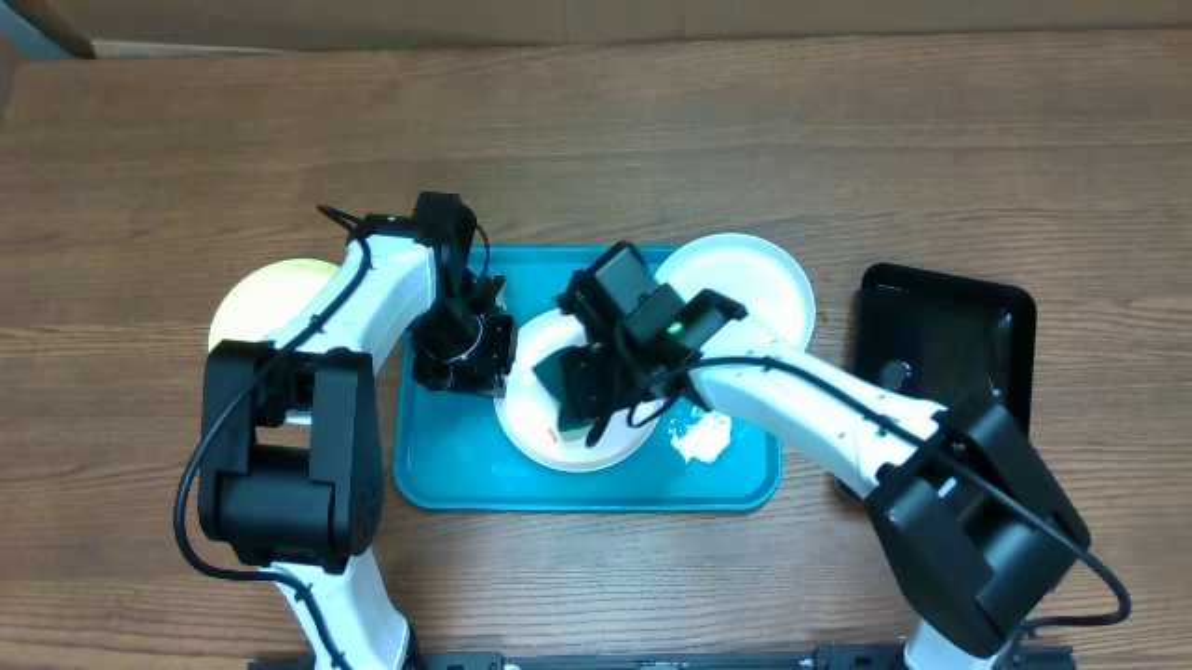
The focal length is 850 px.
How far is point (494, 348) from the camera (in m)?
0.82
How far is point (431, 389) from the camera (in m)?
0.84
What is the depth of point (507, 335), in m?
0.82
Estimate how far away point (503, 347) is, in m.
0.82
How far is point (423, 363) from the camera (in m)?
0.83
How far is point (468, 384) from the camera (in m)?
0.83
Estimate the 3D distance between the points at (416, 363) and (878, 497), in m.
0.51
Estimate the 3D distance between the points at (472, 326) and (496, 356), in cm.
4.0
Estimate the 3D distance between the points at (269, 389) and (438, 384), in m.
0.31
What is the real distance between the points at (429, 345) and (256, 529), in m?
0.31
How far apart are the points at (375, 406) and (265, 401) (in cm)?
7.3
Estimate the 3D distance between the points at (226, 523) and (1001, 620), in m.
0.44
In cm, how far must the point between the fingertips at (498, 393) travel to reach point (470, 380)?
8.3
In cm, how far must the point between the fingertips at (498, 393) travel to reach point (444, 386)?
9.2
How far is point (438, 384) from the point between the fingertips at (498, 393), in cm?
9.7
